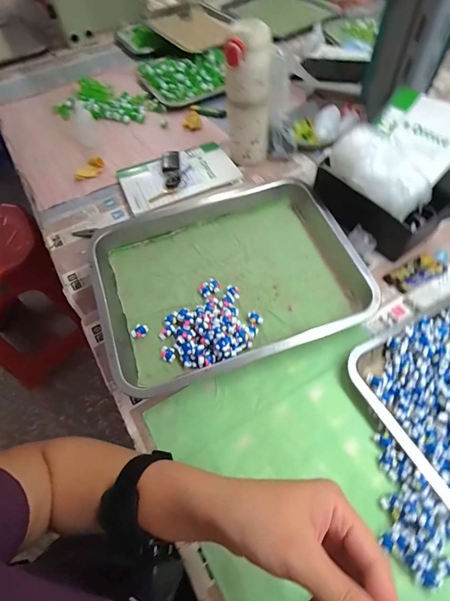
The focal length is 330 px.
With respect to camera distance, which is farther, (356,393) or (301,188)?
(301,188)

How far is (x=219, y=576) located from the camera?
309 millimetres

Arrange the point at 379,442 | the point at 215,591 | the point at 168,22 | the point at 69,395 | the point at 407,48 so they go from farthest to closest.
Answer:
1. the point at 69,395
2. the point at 168,22
3. the point at 407,48
4. the point at 379,442
5. the point at 215,591

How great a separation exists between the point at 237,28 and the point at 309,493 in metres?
0.555

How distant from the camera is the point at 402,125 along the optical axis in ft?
1.634

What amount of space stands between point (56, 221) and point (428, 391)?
62.3cm

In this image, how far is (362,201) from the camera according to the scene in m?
0.494

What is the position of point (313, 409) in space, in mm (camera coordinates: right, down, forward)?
(104, 128, 387)

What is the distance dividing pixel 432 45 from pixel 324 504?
598 mm

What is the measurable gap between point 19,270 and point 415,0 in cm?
106.0

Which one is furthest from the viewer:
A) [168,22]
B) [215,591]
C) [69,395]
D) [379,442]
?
[69,395]

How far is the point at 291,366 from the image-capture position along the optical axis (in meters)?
0.413

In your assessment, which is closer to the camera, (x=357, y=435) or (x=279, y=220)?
(x=357, y=435)

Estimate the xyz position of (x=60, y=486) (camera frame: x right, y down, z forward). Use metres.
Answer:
(-0.149, 0.168, 0.296)

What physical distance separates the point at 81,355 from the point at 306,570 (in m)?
1.180

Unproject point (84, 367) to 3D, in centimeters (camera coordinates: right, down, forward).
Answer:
(-50.9, 24.3, 119.5)

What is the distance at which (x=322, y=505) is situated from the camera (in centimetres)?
21.2

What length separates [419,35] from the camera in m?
0.461

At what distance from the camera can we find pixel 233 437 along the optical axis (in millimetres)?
376

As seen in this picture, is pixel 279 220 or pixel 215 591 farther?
pixel 279 220

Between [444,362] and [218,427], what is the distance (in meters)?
0.271

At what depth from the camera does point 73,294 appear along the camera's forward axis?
1.651 ft

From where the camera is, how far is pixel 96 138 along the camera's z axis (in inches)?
29.90
